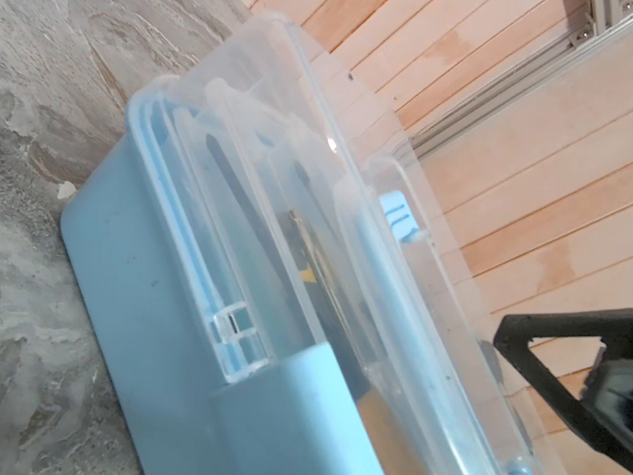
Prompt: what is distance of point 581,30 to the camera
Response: ~0.791 metres

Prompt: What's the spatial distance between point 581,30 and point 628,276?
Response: ~0.382 metres

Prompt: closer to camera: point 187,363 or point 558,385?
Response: Point 187,363

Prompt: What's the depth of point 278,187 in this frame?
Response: ~0.139 metres

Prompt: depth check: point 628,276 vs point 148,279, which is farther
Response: Point 628,276

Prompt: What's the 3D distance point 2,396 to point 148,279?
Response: ~0.062 metres

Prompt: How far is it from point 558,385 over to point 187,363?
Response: ~0.171 metres

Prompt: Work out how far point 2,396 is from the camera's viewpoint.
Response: ~0.138 metres

